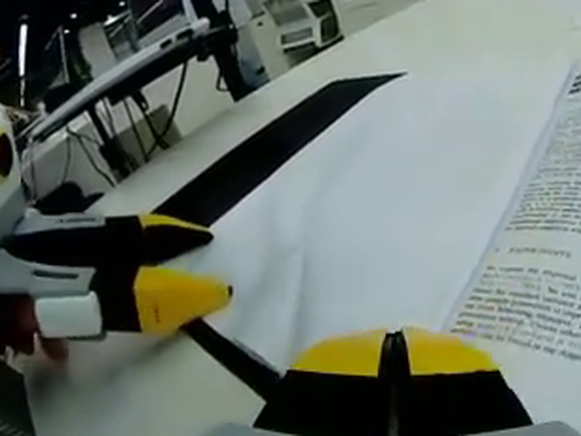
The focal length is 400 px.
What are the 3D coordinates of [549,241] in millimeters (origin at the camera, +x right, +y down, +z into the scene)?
(93, 11, 124)

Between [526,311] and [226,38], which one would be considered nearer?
[526,311]

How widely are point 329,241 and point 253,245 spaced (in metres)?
0.052

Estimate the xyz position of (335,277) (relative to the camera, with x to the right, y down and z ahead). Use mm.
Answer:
(18, 25, 168)

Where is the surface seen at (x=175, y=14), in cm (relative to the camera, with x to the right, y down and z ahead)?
(-16.5, -25.7, 46.6)

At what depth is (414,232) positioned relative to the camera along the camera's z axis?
168 mm

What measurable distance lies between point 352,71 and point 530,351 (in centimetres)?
44.3

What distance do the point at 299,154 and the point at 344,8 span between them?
272.8cm

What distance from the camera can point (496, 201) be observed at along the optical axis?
0.513ft

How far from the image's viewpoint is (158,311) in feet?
0.573

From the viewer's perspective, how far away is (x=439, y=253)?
0.150 metres

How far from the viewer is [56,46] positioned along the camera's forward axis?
1179 millimetres

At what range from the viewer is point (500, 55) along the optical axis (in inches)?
12.76

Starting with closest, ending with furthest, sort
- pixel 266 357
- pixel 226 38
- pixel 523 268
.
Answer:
pixel 523 268 → pixel 266 357 → pixel 226 38

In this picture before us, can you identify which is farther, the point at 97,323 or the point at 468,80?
the point at 468,80

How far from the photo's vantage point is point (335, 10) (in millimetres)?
2843

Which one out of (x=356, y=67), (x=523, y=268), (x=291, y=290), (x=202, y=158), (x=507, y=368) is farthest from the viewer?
(x=356, y=67)

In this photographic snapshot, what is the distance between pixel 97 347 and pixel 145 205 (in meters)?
0.188

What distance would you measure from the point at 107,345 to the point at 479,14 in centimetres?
63.0

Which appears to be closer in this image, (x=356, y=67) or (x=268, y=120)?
(x=268, y=120)

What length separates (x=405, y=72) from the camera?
1.258ft

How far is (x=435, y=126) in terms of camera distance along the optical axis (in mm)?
243

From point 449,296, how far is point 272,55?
3596 mm
